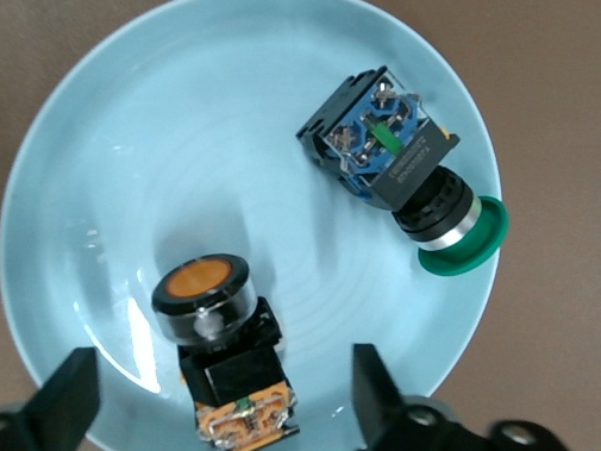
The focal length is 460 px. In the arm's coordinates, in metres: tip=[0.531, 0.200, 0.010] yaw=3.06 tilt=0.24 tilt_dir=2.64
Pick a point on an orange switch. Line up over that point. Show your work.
Orange switch: at (224, 350)
Where the gripper would land: (228, 358)
Gap right in the picture ≈ -0.002 m
Gap up in the picture ≈ 0.006 m
Picture right, in the arm's axes = (cos(yaw), sin(yaw)) = (cos(3.06), sin(3.06)) = (-0.997, 0.082)
Picture up, in the arm's axes = (-sin(yaw), cos(yaw)) = (-0.082, -0.997)
Move = gap right · picture right + gap up · picture up = -0.002 · (-0.997, 0.082) + 0.006 · (-0.082, -0.997) = (0.002, -0.006) m
Target = tip + move = (0.531, 0.200) + (0.002, -0.006) = (0.533, 0.194) m
Length of the move = √(0.002² + (-0.006)²) = 0.006 m
Lined up before moving (within 0.02 m)? 0.006 < 0.02, so yes
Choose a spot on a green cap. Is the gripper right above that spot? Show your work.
Green cap: at (468, 242)
Where the gripper would land: (228, 358)
Gap right in the picture ≈ 0.090 m
Gap up in the picture ≈ 0.036 m
Picture right, in the arm's axes = (cos(yaw), sin(yaw)) = (cos(3.06), sin(3.06)) = (-0.997, 0.082)
Picture up, in the arm's axes = (-sin(yaw), cos(yaw)) = (-0.082, -0.997)
Move = gap right · picture right + gap up · picture up = 0.090 · (-0.997, 0.082) + 0.036 · (-0.082, -0.997) = (-0.093, -0.029) m
Target = tip + move = (0.531, 0.200) + (-0.093, -0.029) = (0.438, 0.171) m
Length of the move = √((-0.093)² + (-0.029)²) = 0.097 m
Lined up (within 0.02 m)? 0.097 ≥ 0.02, so no
